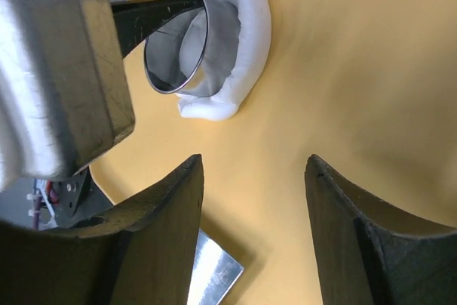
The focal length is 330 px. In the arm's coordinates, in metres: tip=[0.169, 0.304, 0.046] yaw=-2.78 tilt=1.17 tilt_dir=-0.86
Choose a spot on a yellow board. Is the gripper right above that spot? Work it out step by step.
Yellow board: pixel (422, 29)
Where the gripper would land: (299, 164)
Offset right in the image ≈ 0.067 m
Offset up in the image ≈ 0.058 m
Image right, in the arm's axes = (cos(yaw), sin(yaw)) = (cos(-2.78), sin(-2.78)) = (-0.935, -0.354)
Image up, in the arm's axes = (-sin(yaw), cos(yaw)) = (0.354, -0.935)
Move = offset right × image right + offset up × image up = 0.067 × (-0.935, -0.354) + 0.058 × (0.354, -0.935) = (-0.042, -0.078) m
Target = tip + move = (0.169, 0.304) + (-0.042, -0.078) = (0.127, 0.226) m
Distance to move = √((-0.042)² + (-0.078)²) = 0.089 m
Lined up (within 0.02 m)? 0.089 ≥ 0.02, so no
